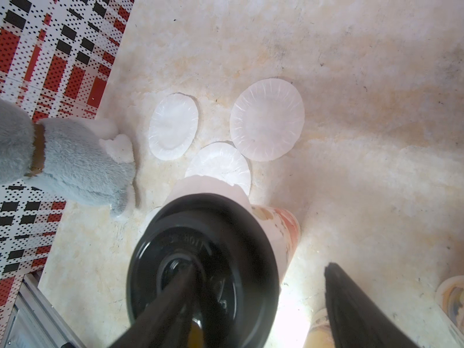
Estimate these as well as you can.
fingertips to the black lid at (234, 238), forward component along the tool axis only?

~0.5 centimetres

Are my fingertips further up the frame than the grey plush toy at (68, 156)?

no

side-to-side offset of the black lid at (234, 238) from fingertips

left: 1.2 centimetres

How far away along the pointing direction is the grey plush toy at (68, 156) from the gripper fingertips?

~20.8 centimetres

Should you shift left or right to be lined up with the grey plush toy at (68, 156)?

left

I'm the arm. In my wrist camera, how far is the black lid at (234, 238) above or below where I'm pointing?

up: 2.1 centimetres

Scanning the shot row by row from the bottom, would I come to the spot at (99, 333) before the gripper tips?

yes

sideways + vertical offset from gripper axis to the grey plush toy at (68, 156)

left: 29.1 centimetres, then down: 2.5 centimetres

